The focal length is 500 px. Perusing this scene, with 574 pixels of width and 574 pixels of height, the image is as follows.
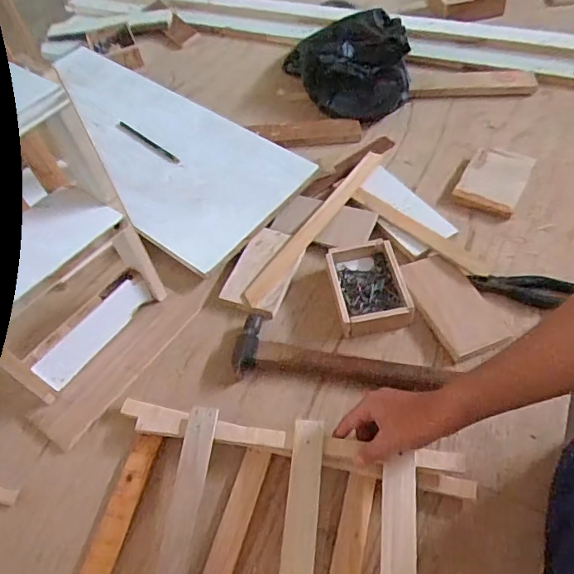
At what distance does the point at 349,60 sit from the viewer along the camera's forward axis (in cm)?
97.8

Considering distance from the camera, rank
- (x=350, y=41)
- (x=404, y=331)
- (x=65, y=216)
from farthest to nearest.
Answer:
(x=350, y=41) > (x=404, y=331) > (x=65, y=216)

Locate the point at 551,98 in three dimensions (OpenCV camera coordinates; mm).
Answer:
(498, -355, 942)

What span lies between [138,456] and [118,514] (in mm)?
67

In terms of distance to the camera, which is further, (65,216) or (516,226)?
(516,226)

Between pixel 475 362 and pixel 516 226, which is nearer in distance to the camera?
pixel 475 362

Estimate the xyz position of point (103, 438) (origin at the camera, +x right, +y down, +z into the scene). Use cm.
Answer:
(-24.0, 19.9, 65.3)

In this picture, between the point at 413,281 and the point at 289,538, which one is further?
the point at 413,281

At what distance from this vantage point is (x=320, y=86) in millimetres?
1012

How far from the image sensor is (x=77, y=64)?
1.04 metres

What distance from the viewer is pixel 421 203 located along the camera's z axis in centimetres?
80.2

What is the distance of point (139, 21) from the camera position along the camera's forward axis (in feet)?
4.25

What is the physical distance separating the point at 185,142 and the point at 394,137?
0.38 m

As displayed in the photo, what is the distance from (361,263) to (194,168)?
351 millimetres

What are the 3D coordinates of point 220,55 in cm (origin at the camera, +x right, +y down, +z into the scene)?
(-16.7, -57.9, 125.1)

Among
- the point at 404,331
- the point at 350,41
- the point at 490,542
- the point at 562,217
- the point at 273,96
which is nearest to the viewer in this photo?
the point at 490,542

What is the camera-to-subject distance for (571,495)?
48.8 cm

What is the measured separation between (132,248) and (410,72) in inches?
27.06

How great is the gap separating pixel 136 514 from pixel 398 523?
30.1 centimetres

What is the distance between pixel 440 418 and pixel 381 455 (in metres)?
0.10

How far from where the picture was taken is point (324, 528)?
1.803ft

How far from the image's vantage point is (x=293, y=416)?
66.1 centimetres

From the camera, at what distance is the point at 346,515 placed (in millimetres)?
556
